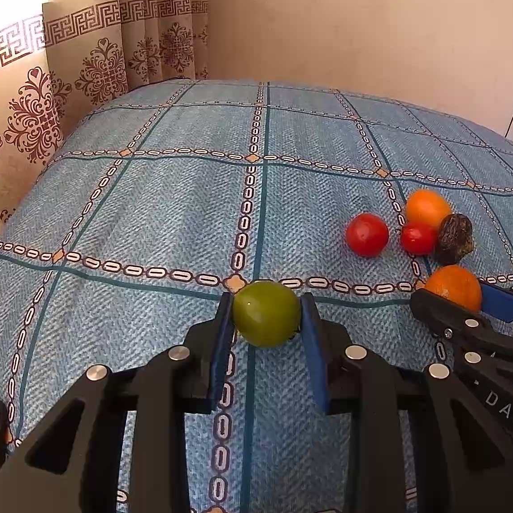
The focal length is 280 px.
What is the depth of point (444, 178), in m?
0.261
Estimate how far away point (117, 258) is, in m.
0.160
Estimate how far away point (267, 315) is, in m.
0.107
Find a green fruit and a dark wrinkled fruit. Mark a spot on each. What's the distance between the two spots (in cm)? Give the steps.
Green fruit: pixel (267, 310), depth ≈ 10.8 cm
Dark wrinkled fruit: pixel (456, 243), depth ≈ 16.1 cm
Offset in the image plane ≈ 13.6 cm
Depth offset = 16.1 − 10.8 = 5.3 cm
Distance = √(offset in the image plane² + depth offset²) = √(13.6² + 5.3²) = 14.6 cm
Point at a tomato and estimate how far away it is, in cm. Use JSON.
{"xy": [366, 232], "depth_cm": 17.2}
